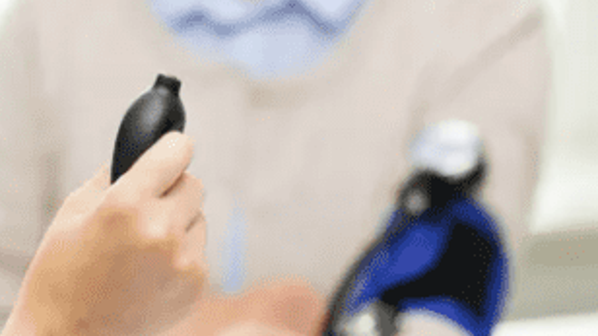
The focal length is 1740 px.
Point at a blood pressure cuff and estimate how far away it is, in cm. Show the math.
Position in the image: (441, 268)
Opposite edges: (358, 276), (507, 265)
Span in the image = √((507 - 358)² + (276 - 265)²) = 149 px
True span ≈ 11.7 cm
Depth = focal length · true span / span in the image = 1740 · 11.7 / 149 = 136.6 cm
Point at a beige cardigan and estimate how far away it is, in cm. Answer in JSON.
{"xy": [243, 127], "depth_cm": 148.6}
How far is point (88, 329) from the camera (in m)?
0.906
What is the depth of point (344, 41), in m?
1.504
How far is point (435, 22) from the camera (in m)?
1.514
